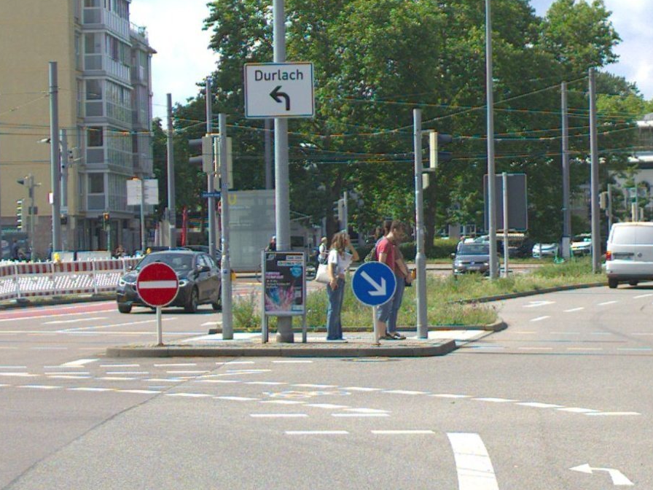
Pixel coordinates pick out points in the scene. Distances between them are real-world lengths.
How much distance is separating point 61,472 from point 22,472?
26 cm

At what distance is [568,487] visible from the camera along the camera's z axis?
15984 mm

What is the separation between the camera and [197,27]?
112 ft

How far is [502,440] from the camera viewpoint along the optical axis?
19.5 meters

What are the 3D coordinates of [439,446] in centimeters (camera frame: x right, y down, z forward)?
(85, 151, 1879)

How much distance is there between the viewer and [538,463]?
693 inches

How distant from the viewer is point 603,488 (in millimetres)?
16004

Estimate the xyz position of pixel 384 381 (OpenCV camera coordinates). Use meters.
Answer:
(0.63, 1.47, 26.95)

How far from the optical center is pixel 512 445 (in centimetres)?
1903

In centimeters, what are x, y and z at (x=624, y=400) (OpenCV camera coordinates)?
(289, 150, 2413)

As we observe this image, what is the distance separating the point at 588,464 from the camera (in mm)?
17580

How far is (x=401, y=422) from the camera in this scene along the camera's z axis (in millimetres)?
21135

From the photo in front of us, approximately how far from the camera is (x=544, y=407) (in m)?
23.0
